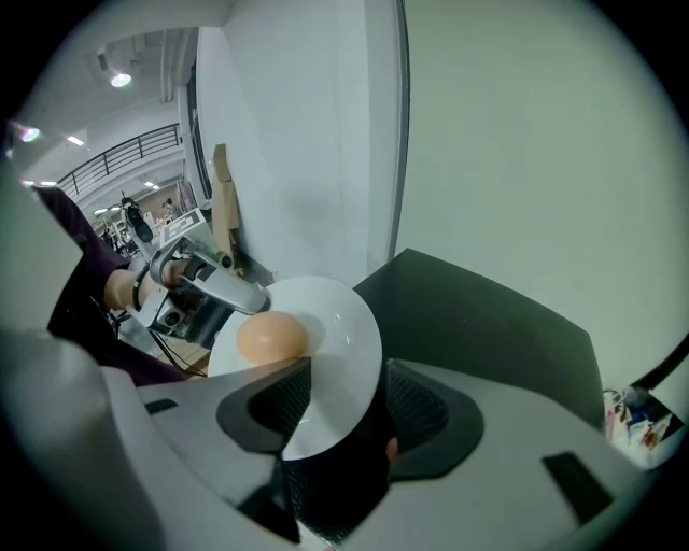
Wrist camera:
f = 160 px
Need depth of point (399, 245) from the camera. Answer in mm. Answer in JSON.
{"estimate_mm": 628}
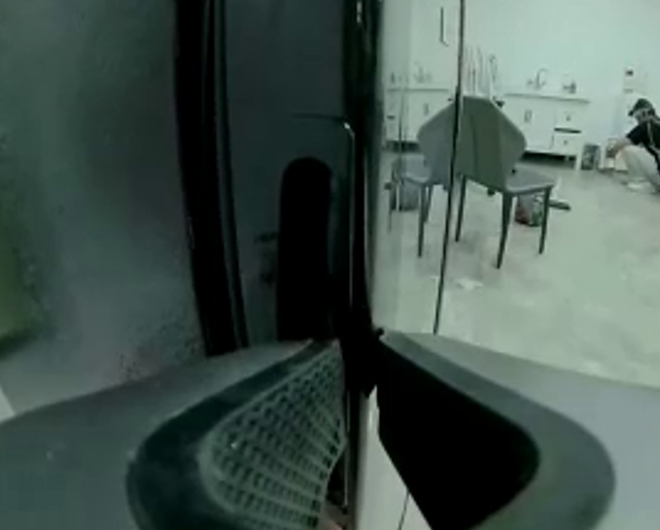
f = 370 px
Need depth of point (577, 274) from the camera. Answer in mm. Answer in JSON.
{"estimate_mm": 1751}
